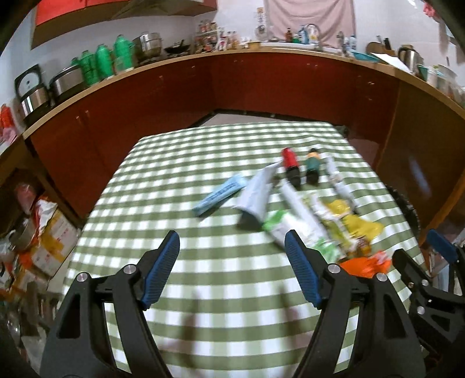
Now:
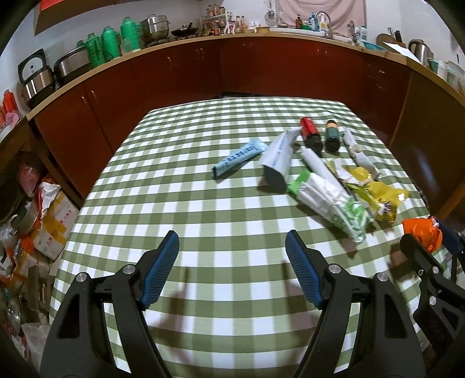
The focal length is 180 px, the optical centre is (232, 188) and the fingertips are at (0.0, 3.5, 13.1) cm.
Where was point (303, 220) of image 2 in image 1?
[276, 257]
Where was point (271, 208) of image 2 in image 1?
[246, 246]
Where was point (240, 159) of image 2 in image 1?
[221, 197]
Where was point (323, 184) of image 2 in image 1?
[296, 224]
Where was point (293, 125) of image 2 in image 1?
[275, 155]
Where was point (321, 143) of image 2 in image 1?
[300, 176]
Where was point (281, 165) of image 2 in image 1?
[256, 205]
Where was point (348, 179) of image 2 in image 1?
[323, 215]
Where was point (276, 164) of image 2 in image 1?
[251, 204]
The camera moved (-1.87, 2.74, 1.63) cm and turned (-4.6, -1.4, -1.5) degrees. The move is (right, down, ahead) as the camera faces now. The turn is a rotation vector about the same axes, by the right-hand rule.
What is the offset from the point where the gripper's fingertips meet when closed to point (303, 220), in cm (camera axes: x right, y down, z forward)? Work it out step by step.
Same point in image 1: (276, 257)
Lens distortion: too large to triangulate
Depth ≈ 15.7 cm
Right of the camera ≈ 6.6 cm
Down from the camera ≈ 3.0 cm
Offset = (right, down, depth) - fingertips = (6.6, 3.0, 15.7) - (0.0, 3.5, 13.1) = (6.6, -0.5, 2.6) cm
If I closed now, would that point be between the fingertips? no
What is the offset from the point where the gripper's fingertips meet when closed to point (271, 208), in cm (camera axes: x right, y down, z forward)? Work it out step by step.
Same point in image 1: (246, 246)
Lens distortion: too large to triangulate
Depth ≈ 17.0 cm
Right of the camera = (x - centre x) × depth / focal length = (271 - 232) × 17.0 / 180 = 3.7 cm
Down from the camera = (y - centre y) × depth / focal length = (208 - 188) × 17.0 / 180 = 1.9 cm
Offset = (right, down, depth) - fingertips = (3.7, 1.9, 17.0) - (0.0, 3.5, 13.1) = (3.7, -1.6, 3.9) cm
If I closed now, would that point be between the fingertips? no
